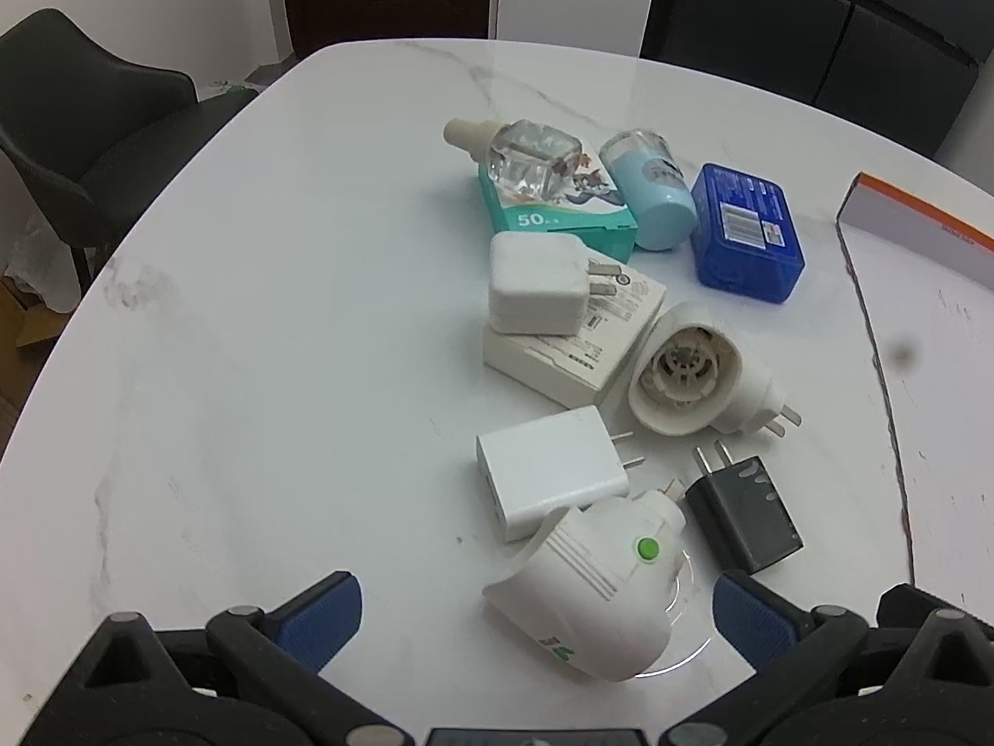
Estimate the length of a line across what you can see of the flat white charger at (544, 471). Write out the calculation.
Physical size ≈ 5.1 cm
Edge pixels: (490, 490), (615, 447)
Apparent size = √((615 − 490)² + (490 − 447)²) = 132 px
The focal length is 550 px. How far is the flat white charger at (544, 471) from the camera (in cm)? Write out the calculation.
Distance = focal length × physical size ÷ apparent size = 550 × 5.1 ÷ 132 = 21.2 cm
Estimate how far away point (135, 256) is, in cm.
27.7
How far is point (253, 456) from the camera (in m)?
0.22
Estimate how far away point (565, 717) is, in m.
0.19
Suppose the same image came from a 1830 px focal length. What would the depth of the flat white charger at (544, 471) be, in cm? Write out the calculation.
Distance = focal length × physical size ÷ apparent size = 1830 × 5.1 ÷ 132 = 70.7 cm
